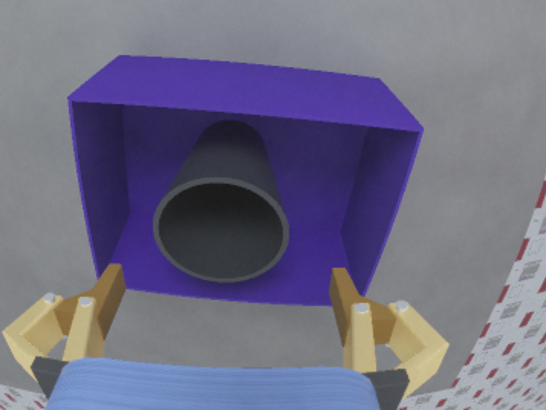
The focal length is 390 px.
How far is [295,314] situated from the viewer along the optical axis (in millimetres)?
376

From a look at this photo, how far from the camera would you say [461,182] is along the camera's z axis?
293mm

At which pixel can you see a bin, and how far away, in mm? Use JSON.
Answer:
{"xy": [308, 158], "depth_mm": 271}

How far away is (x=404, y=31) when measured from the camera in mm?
223

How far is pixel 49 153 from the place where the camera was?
265mm

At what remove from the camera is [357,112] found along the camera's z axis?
18.3 cm

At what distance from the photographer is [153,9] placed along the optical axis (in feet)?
0.687

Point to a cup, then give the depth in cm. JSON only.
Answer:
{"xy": [224, 213], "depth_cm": 25.0}
